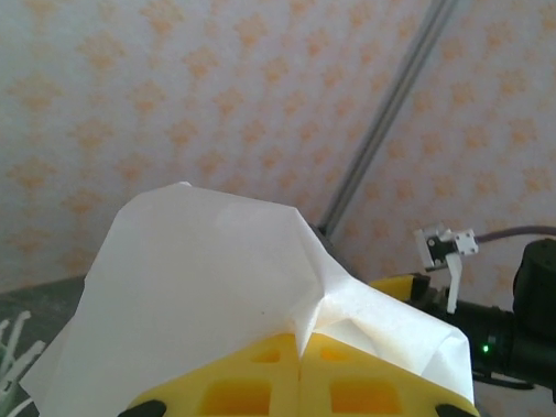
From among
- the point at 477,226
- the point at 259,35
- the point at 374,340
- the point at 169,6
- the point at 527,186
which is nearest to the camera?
the point at 374,340

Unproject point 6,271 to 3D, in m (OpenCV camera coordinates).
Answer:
(-0.424, 0.098, 0.689)

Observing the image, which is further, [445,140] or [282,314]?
[445,140]

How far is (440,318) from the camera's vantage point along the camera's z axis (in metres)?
0.380

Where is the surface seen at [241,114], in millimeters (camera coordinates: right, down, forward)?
(-63, -165, 759)

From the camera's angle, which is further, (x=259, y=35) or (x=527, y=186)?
(x=527, y=186)

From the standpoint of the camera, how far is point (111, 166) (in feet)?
2.217

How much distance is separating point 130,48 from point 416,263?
74.3cm

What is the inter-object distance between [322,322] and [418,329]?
1.03 inches

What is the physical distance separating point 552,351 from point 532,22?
0.632 m

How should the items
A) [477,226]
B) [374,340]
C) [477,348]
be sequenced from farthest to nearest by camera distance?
[477,226] → [477,348] → [374,340]

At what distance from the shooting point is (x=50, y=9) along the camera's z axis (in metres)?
0.491

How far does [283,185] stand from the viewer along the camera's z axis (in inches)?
37.92

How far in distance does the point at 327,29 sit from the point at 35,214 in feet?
1.825

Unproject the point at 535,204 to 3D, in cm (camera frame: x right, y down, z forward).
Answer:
(47.4, -0.8, 77.5)

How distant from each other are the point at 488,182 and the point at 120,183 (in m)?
0.682

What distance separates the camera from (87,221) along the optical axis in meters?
0.718

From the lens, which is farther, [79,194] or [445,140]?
[445,140]

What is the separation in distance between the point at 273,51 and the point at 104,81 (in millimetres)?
273

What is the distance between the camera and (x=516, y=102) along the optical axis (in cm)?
77.7

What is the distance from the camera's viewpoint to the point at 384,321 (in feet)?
0.340

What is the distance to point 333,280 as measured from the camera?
0.334ft

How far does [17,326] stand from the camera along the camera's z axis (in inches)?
18.59
